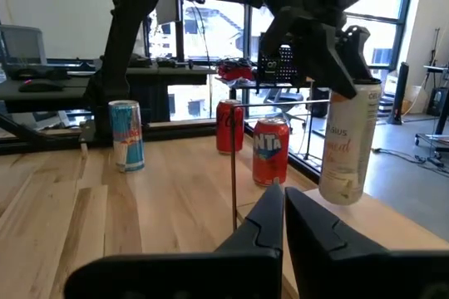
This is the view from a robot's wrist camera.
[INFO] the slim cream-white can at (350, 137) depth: 31 cm
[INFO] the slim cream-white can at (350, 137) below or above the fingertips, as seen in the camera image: above
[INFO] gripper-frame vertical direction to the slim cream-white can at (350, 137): down
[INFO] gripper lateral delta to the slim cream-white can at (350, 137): right: 9 cm
